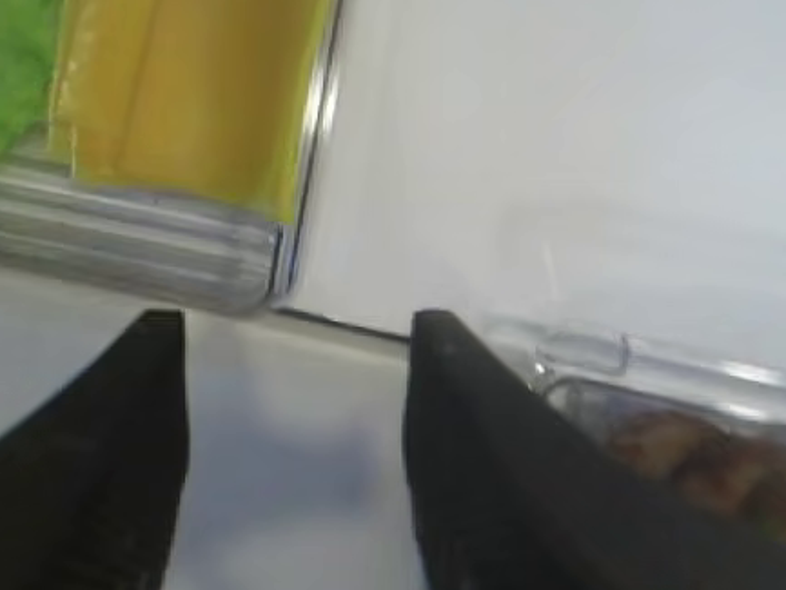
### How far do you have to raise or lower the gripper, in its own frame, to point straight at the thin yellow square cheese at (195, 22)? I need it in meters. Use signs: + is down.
-0.026

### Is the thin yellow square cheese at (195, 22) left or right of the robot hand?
left

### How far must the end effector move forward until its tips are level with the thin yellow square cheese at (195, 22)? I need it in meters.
0.158

